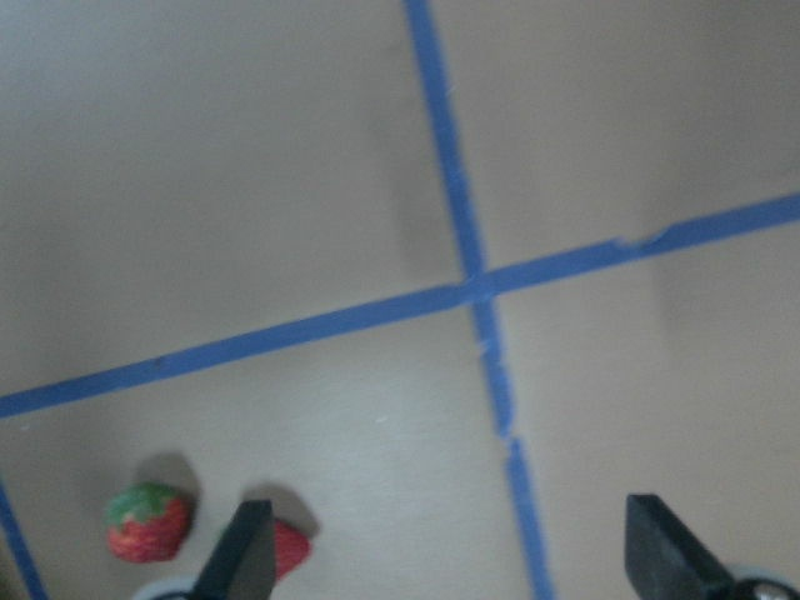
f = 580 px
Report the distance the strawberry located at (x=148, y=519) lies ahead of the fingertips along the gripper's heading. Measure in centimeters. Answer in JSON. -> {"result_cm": 7.3}
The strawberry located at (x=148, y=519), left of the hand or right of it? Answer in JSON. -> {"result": "left"}
